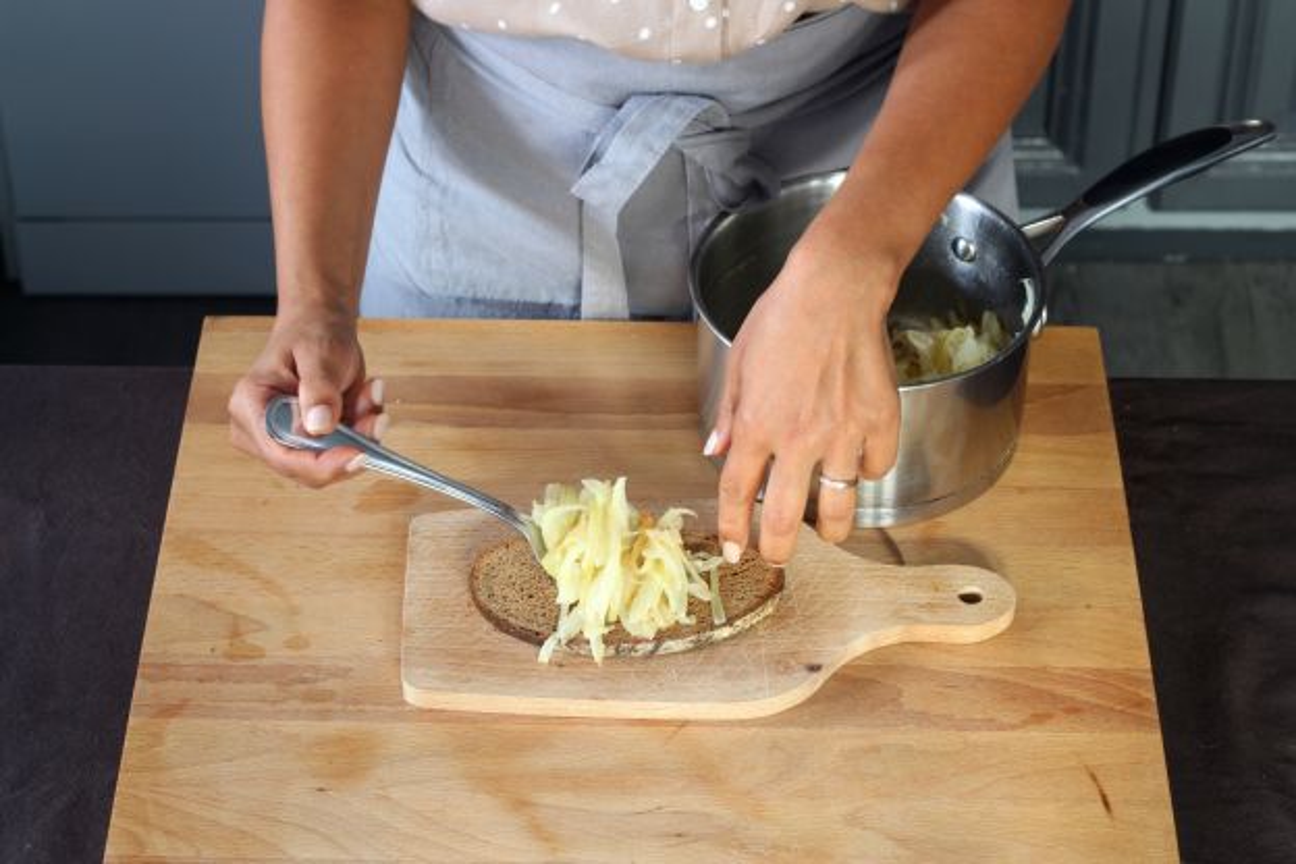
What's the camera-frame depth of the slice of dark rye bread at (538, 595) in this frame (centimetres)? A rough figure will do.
It's 139 cm away.
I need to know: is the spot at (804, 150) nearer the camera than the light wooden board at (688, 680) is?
no
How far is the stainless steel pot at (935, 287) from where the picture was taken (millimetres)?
Around 1546 mm.
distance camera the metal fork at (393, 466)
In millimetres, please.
The metal fork at (393, 466) sits about 1394 mm away.
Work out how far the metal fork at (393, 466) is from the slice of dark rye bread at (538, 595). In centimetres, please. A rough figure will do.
~10 cm
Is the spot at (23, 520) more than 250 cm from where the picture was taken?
no
